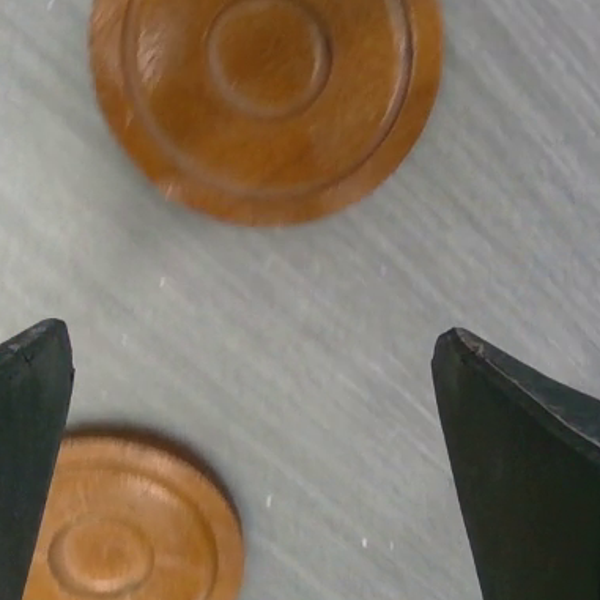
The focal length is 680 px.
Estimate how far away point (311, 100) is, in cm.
21.9
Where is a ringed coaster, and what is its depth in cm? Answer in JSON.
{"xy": [270, 24], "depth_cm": 21.2}
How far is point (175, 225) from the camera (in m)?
0.23
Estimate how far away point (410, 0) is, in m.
0.21
